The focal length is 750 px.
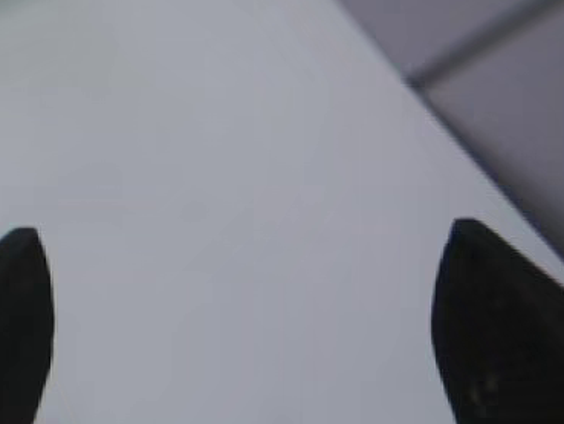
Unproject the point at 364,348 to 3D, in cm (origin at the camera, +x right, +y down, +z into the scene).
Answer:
(2.7, 4.5, 25.8)

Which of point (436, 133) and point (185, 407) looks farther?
point (436, 133)

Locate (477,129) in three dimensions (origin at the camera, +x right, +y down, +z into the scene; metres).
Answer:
(0.081, -0.034, 0.312)

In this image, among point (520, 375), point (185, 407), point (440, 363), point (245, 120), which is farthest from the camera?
point (245, 120)

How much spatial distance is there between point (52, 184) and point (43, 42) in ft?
0.159

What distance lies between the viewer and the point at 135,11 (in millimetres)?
255

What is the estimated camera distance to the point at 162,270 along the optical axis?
235mm

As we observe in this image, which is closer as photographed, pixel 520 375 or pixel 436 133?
pixel 520 375

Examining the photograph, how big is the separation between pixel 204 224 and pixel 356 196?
2.36 inches

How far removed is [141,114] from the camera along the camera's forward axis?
9.67 inches

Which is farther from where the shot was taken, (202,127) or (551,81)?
(551,81)

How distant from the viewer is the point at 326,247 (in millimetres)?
262

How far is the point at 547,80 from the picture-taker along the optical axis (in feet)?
0.973

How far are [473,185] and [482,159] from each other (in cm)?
2.1

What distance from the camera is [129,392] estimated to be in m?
0.222

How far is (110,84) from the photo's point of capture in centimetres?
24.4

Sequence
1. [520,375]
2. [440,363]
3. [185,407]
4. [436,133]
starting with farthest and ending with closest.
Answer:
[436,133] → [185,407] → [440,363] → [520,375]

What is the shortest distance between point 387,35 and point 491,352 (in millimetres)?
216

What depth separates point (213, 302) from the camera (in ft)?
0.785

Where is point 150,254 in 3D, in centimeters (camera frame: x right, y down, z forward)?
(-4.1, 1.3, 23.5)

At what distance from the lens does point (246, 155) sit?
25.8 cm

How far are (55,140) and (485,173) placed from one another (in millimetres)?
174
